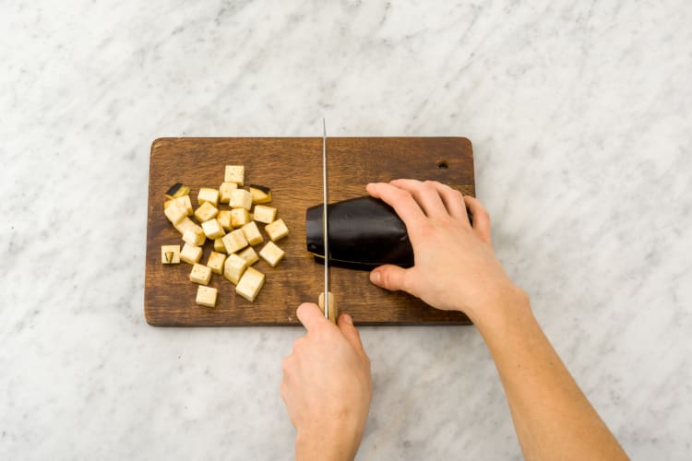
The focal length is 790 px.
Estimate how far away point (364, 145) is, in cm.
99.0
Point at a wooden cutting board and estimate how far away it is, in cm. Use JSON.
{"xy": [291, 204], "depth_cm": 97.0}
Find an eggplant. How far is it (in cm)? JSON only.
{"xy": [360, 234], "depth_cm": 89.8}
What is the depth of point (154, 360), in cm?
96.6
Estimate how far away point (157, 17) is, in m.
1.08
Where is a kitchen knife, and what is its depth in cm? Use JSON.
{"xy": [327, 300], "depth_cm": 85.5}
